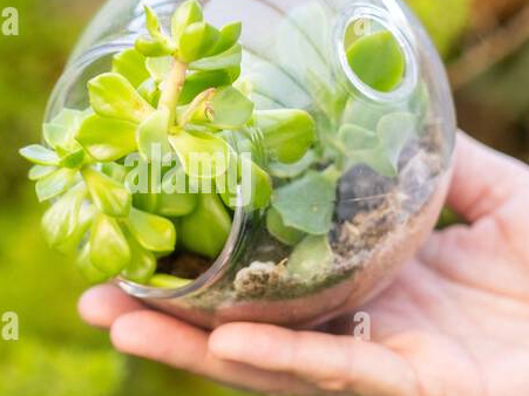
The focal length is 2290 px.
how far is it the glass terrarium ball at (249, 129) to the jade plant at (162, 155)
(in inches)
Roughly 1.0 inches.
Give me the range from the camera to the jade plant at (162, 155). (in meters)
About 0.530 meters.
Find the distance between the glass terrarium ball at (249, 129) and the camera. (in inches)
Approximately 21.3 inches.
